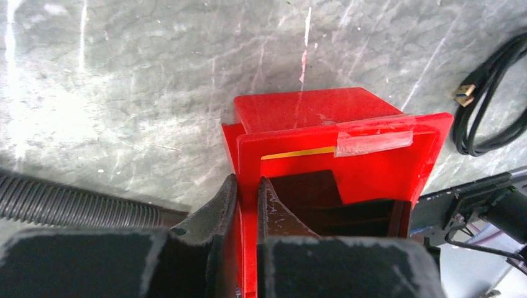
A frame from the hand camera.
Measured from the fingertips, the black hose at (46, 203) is 129 mm away.
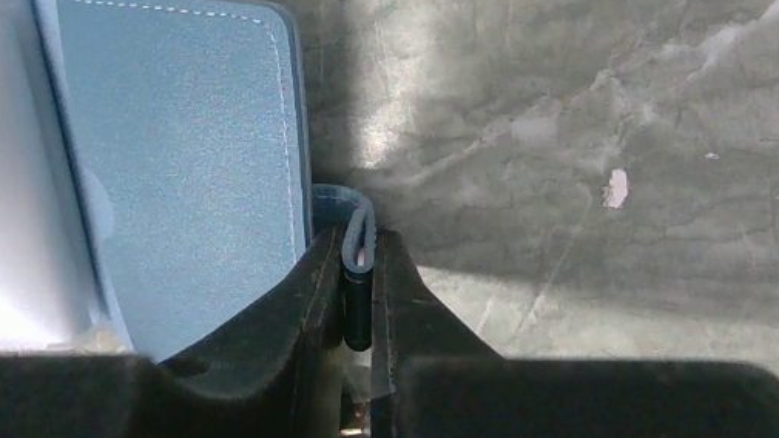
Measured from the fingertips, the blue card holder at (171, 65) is 56 mm away.
